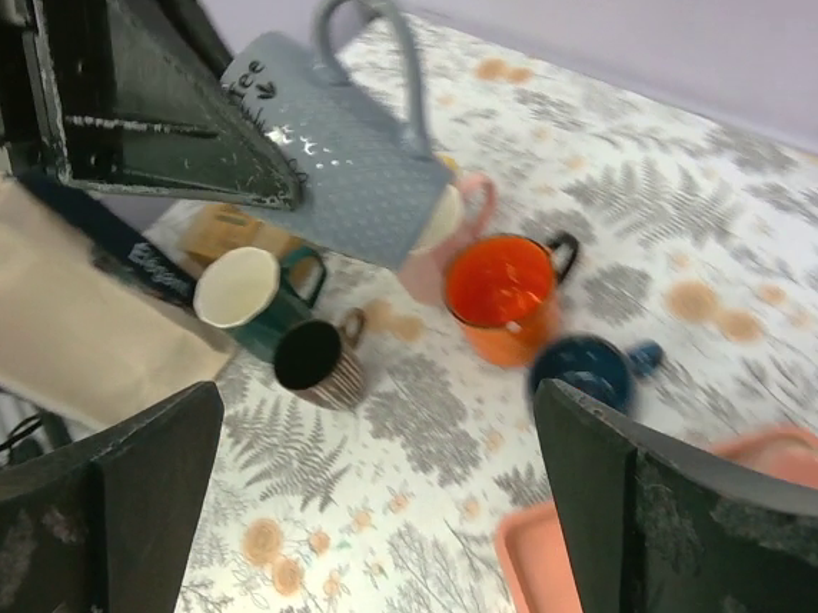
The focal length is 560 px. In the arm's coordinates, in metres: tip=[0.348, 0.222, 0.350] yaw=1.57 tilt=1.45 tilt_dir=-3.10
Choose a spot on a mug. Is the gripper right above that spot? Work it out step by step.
Mug: pixel (341, 140)
Going straight down, the gripper lands at: (520, 571)
Offset right in the image ~ -0.009 m
Offset up in the image ~ 0.096 m
Image right, in the arm's axes = (cos(yaw), sin(yaw)) = (cos(1.57), sin(1.57)) = (0.001, 1.000)
Image up, in the arm's axes = (-sin(yaw), cos(yaw)) = (-1.000, 0.001)
Move = offset right * image right + offset up * image up = -0.009 * (0.001, 1.000) + 0.096 * (-1.000, 0.001) = (-0.096, -0.009) m
New position = tip + move = (0.348, 0.222) + (-0.096, -0.009) = (0.252, 0.213) m
Distance to move = sqrt((-0.096)**2 + (-0.009)**2) = 0.096 m
Lined up (within 0.02 m)? 0.096 >= 0.02, so no
